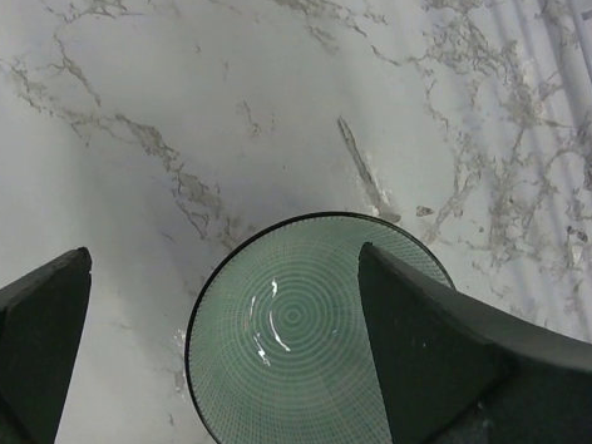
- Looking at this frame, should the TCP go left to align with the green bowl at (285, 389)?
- no
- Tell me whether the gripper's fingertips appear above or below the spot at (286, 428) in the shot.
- above
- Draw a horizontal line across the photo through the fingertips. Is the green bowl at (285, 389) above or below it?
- below
